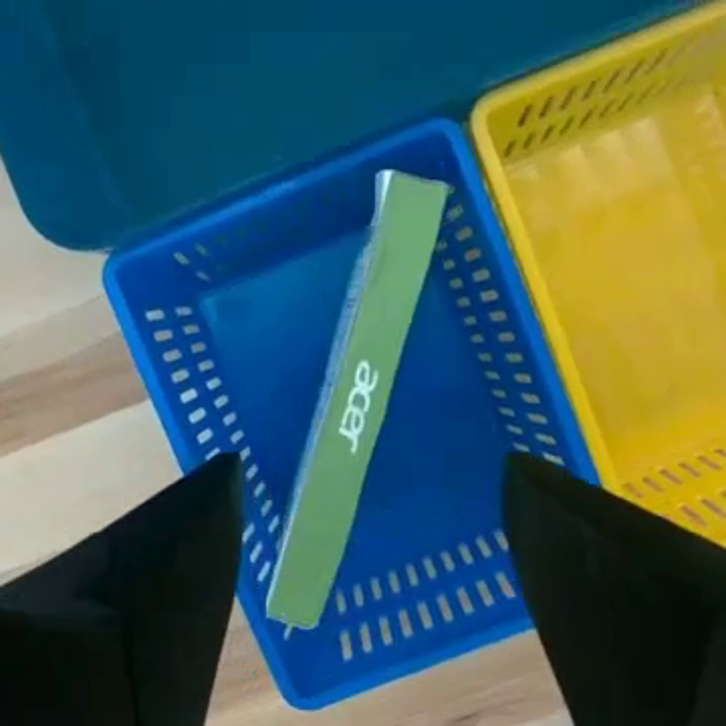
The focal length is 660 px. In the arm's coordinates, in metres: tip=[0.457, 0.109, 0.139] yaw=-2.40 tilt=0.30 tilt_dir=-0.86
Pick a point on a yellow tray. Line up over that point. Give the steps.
Yellow tray: pixel (702, 162)
Spot straight below the gripper: (358, 435)
Error right in the image ≈ 0.132 m
Error up in the image ≈ 0.089 m
Image right, in the arm's axes = (cos(yaw), sin(yaw)) = (cos(-2.40), sin(-2.40)) = (-0.737, -0.675)
Image up, in the arm's axes = (-sin(yaw), cos(yaw)) = (0.675, -0.737)
Move = error right * image right + error up * image up = 0.132 * (-0.737, -0.675) + 0.089 * (0.675, -0.737) = (-0.037, -0.155) m
Target = tip + move = (0.457, 0.109) + (-0.037, -0.155) = (0.420, -0.046) m
Length of the move = sqrt((-0.037)^2 + (-0.155)^2) = 0.159 m
Lined up to begin with (within 0.02 m)? 0.159 >= 0.02, so no
